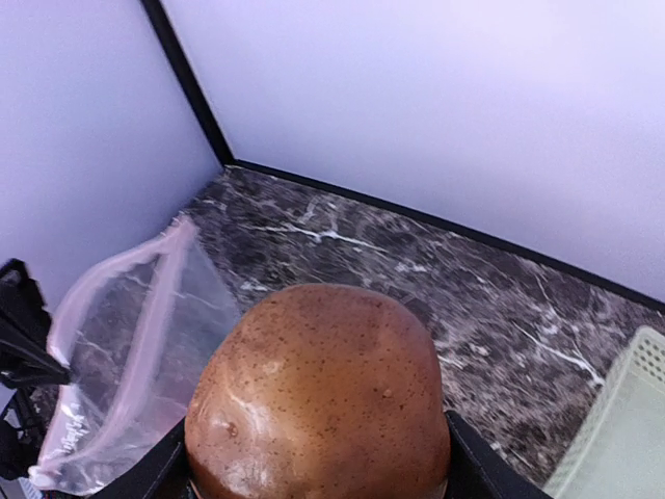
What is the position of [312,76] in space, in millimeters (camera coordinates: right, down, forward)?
(-17, -275, 518)

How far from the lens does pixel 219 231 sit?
674 mm

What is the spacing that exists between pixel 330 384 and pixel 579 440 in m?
0.420

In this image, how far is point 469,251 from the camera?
0.521 meters

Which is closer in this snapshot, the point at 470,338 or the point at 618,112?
the point at 618,112

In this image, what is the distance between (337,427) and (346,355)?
1.5 centimetres

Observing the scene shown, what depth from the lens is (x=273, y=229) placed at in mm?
643

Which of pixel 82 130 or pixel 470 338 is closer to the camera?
pixel 470 338

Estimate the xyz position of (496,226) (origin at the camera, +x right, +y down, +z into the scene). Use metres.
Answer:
(0.279, -0.039, 0.526)

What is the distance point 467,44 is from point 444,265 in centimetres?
31.4

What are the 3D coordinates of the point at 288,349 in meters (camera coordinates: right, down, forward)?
(-0.007, 0.020, 0.069)

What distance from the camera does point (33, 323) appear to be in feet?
0.584

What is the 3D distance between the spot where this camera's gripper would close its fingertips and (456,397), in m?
0.369

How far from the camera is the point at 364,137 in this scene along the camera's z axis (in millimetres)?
558

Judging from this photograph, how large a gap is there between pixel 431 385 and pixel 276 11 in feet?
1.797

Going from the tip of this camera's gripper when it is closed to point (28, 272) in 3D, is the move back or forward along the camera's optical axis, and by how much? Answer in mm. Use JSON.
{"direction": "forward", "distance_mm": 121}

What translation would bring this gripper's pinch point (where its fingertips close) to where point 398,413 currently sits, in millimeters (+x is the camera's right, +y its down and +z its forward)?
(14, -20, -30)

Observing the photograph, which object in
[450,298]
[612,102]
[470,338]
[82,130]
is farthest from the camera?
[82,130]

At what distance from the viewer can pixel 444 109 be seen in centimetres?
43.2

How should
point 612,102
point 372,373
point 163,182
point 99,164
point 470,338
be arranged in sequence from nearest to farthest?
point 372,373
point 612,102
point 470,338
point 99,164
point 163,182

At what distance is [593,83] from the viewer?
0.279 m

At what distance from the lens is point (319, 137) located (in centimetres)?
62.2

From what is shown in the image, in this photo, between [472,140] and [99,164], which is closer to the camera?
[472,140]

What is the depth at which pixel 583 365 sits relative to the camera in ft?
1.213

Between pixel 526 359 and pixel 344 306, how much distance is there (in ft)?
1.421

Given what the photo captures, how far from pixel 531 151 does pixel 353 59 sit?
0.272 metres

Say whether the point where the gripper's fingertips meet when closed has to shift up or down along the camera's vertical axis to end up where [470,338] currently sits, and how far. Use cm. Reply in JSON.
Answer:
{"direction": "down", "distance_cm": 6.5}
